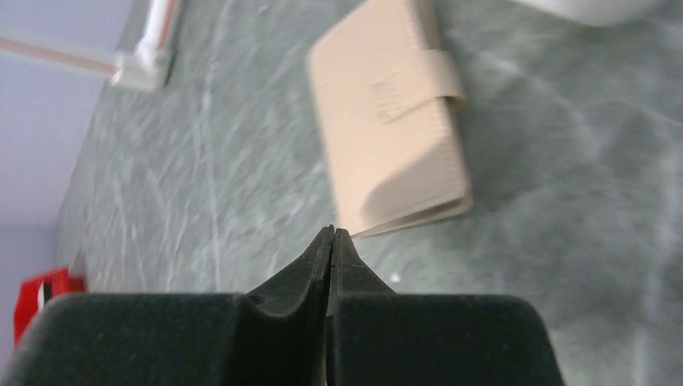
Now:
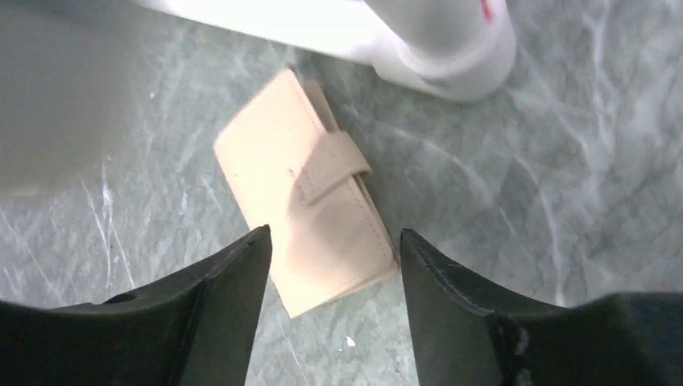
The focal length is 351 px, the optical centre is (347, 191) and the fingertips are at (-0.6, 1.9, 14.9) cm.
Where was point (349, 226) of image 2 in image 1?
[425, 149]
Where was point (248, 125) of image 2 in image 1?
[345, 35]
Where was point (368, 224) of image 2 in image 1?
[446, 152]
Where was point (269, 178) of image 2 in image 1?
[353, 93]
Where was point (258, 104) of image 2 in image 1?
[360, 14]
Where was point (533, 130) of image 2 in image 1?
[679, 76]
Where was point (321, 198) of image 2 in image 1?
[401, 117]
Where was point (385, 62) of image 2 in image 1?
out of view
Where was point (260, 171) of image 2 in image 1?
[346, 85]
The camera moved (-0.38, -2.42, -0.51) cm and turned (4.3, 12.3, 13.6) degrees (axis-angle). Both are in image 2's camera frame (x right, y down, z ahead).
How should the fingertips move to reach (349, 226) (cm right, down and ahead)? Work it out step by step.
Same point in image 1: (425, 149)
Lens distortion: small
Corrected for the turn = (425, 149) rotated by (-4.3, -12.3, -13.6) degrees = (340, 168)
Disparity in y = 168 - 226 = -58 px
Pixels from centre = 168 - 191 = -23 px
Depth = (focal length * move down - pixels from centre * move ahead) / disparity = (351 * (-2.42) - (-23) * (-0.51)) / (-58) = (-849.42 - 11.73) / (-58) = -861.15 / (-58) = 14.8 cm
Right of the camera = (x - centre x) * depth / focal length = (349 - 347) * 14.8 / 351 = 0.1 cm
Down from the camera = (y - centre y) * depth / focal length = (226 - 191) * 14.8 / 351 = 1.5 cm
From the fingertips = (right, down, depth) - fingertips = (0.1, 1.5, 14.8) - (-0.6, 1.9, 14.9) = (0.7, -0.4, -0.1) cm
If I closed now, would that point be between the fingertips? yes
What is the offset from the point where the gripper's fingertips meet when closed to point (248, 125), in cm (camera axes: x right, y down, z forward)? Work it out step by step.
Same point in image 1: (345, 35)
Lens distortion: small
Corrected for the turn = (345, 35) rotated by (-4.3, -12.3, -13.6) degrees = (236, 74)
Disparity in y = 74 - 125 = -51 px
Pixels from centre = 74 - 191 = -117 px
Depth = (focal length * move down - pixels from centre * move ahead) / disparity = (351 * (-2.42) - (-117) * (-0.51)) / (-51) = (-849.42 - 59.67) / (-51) = -909.09 / (-51) = 17.8 cm
Right of the camera = (x - centre x) * depth / focal length = (248 - 347) * 17.8 / 351 = -5.0 cm
Down from the camera = (y - centre y) * depth / focal length = (125 - 191) * 17.8 / 351 = -3.3 cm
From the fingertips = (right, down, depth) - fingertips = (-5.0, -3.3, 17.8) - (-0.6, 1.9, 14.9) = (-4.4, -5.2, 2.9) cm
If I closed now, would that point be between the fingertips? no
